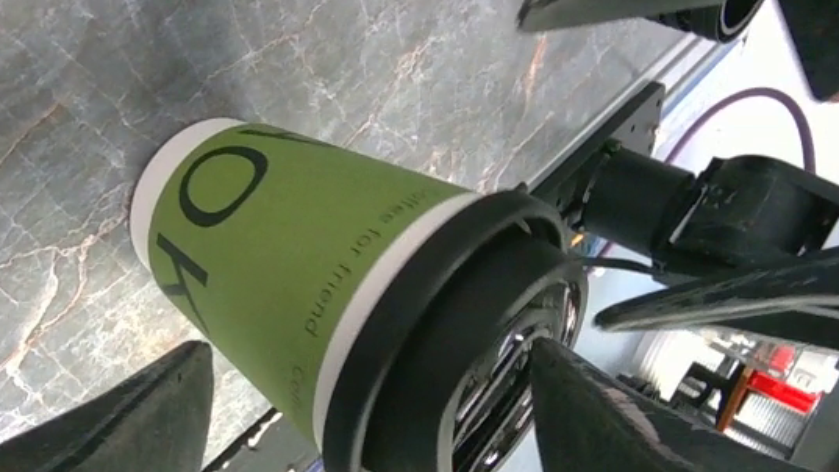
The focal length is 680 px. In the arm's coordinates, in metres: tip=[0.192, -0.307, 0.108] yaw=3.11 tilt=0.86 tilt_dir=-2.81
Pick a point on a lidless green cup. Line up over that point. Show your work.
Lidless green cup: at (335, 263)
Where the gripper would land: (367, 349)
Error right in the image: about 0.006 m, ignoring height (the point only appears left of the landing spot because of the viewpoint)
Error up in the image: about 0.014 m
Image right, in the arm's axes = (cos(yaw), sin(yaw)) = (cos(3.11), sin(3.11)) = (-1.000, 0.032)
Image up, in the arm's axes = (-sin(yaw), cos(yaw)) = (-0.032, -1.000)
Move = error right * image right + error up * image up = 0.006 * (-1.000, 0.032) + 0.014 * (-0.032, -1.000) = (-0.006, -0.014) m
New position = tip + move = (0.192, -0.307) + (-0.006, -0.014) = (0.186, -0.321) m
Length of the move = sqrt((-0.006)^2 + (-0.014)^2) = 0.015 m
Lined up to begin with (within 0.02 m)? 0.015 < 0.02, so yes
